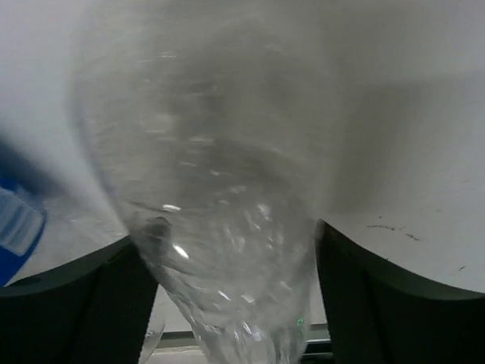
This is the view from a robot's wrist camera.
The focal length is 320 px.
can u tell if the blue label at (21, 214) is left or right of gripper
From what I can see, left.
